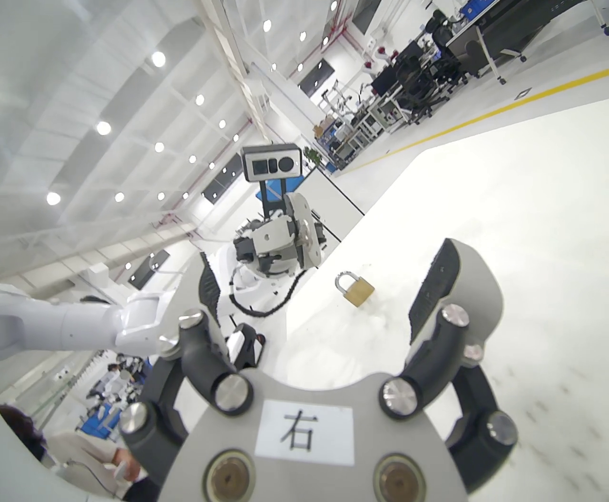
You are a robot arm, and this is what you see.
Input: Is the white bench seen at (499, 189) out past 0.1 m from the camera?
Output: yes
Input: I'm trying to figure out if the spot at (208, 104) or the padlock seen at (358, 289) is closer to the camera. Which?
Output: the padlock seen at (358, 289)
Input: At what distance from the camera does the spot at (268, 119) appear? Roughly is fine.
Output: 6.7 m
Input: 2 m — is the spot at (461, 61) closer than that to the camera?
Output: no
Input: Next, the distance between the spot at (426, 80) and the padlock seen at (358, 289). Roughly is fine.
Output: 5.4 m
